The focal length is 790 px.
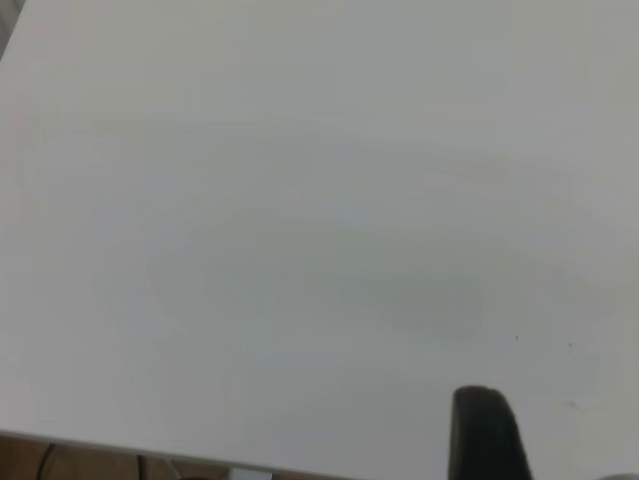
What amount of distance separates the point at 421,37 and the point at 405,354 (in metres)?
0.253

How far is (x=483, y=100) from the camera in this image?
1.871ft

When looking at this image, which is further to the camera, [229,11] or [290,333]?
[229,11]

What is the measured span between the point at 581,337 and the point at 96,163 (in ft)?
1.127

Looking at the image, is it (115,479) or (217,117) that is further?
(115,479)

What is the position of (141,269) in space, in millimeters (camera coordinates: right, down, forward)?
(-116, 20, 523)

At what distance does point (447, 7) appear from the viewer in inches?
24.13

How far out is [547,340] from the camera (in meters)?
0.483

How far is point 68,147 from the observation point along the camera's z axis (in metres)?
0.572

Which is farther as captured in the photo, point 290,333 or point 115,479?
point 115,479

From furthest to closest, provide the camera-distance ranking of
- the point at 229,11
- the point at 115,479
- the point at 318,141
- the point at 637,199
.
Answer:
the point at 115,479
the point at 229,11
the point at 318,141
the point at 637,199

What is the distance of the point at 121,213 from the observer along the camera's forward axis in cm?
54.4

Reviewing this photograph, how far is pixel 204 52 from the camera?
0.605 meters

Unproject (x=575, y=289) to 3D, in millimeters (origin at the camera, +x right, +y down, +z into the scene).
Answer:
(161, 31, 497)

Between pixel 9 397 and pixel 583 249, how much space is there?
14.47 inches

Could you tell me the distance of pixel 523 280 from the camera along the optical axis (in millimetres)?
503

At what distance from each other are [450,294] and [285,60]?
0.729 ft

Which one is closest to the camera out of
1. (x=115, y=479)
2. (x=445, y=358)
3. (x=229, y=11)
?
(x=445, y=358)

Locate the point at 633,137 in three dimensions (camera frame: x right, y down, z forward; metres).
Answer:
(0.216, -0.071, 0.548)

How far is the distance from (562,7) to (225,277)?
0.329m

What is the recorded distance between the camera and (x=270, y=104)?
0.580 metres

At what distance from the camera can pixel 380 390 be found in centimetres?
47.5

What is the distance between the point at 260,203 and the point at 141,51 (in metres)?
0.164
